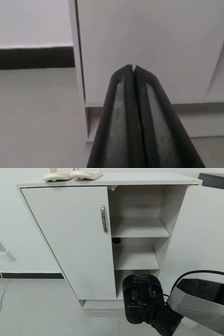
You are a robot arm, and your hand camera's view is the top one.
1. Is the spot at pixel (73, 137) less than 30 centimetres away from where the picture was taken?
no
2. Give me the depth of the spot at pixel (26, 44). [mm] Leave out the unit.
670
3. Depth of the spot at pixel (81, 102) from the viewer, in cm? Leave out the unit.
50.4
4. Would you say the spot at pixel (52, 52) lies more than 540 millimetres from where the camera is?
yes
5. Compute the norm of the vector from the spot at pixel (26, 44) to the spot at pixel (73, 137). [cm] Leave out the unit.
22.4
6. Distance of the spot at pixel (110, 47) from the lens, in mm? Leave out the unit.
427
